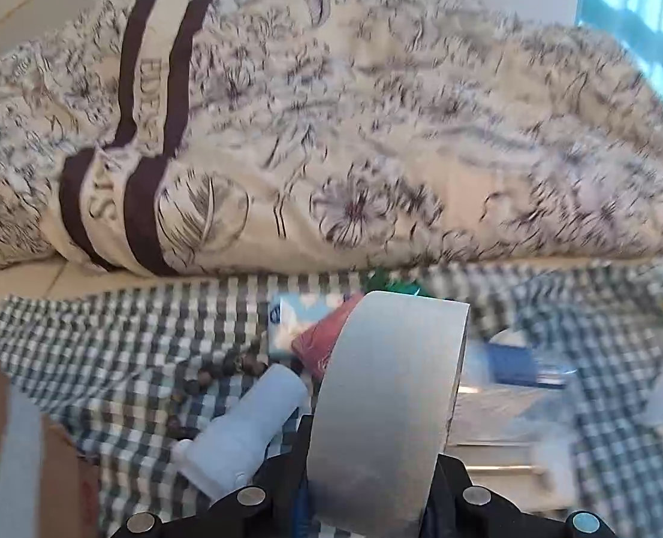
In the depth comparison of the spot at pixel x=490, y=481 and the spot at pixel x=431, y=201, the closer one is the spot at pixel x=490, y=481.
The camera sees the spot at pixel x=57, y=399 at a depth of 23.7 centimeters.
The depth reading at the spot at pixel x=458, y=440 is 19.3 centimeters.
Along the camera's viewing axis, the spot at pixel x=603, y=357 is 24.9 centimeters out.
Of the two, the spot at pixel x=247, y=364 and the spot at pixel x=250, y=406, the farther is the spot at pixel x=247, y=364.
